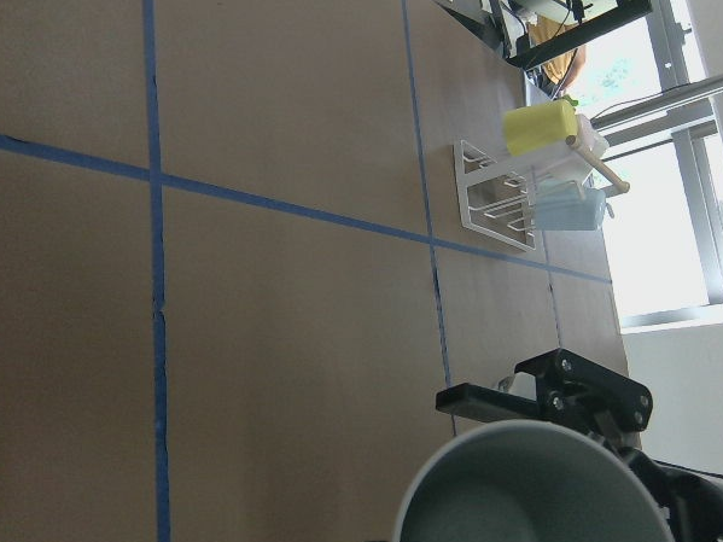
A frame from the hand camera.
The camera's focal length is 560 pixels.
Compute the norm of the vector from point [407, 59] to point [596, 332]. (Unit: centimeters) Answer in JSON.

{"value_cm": 72}

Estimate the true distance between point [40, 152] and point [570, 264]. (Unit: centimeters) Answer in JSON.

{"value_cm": 100}

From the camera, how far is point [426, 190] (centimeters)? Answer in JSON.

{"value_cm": 75}

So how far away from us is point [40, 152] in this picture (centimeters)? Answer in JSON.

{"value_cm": 36}

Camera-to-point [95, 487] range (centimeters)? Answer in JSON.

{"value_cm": 35}

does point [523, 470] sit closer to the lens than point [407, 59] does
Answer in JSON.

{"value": true}

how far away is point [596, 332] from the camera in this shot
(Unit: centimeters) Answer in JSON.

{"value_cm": 118}

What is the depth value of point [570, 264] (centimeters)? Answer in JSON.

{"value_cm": 113}

